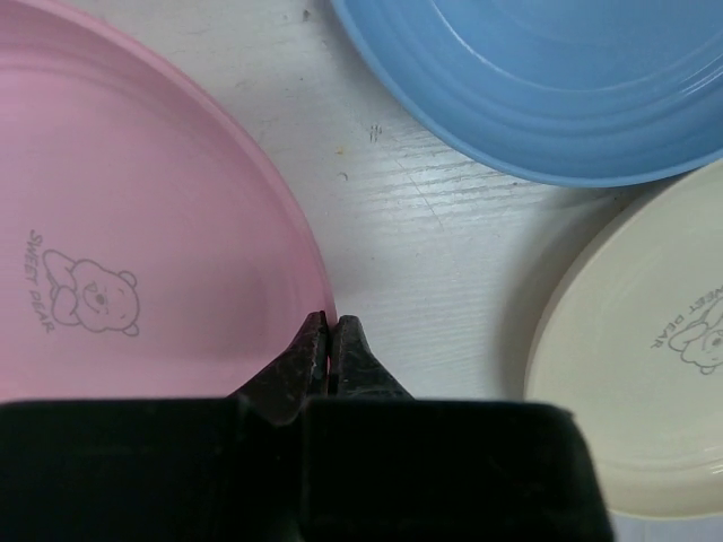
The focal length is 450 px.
The spot at <388, 219> closer than the spot at <331, 58>?
Answer: nope
Guess how far the spot at <633, 436> is from the lens. Measure in metres. Digits only.
Answer: 0.231
Range to the spot at <686, 200>? Measure in metres. Digits only.
Answer: 0.168
How far into the scene is the spot at <627, 55>, counting from the camera? Measure in metres. Digits only.
Answer: 0.152
Checking: how far is the spot at <388, 219> from the spot at <627, 55>? Measure in metres. Digits only.
Answer: 0.100
camera to the spot at <407, 258> distance pls
Measure in metres. Digits only.
Answer: 0.184
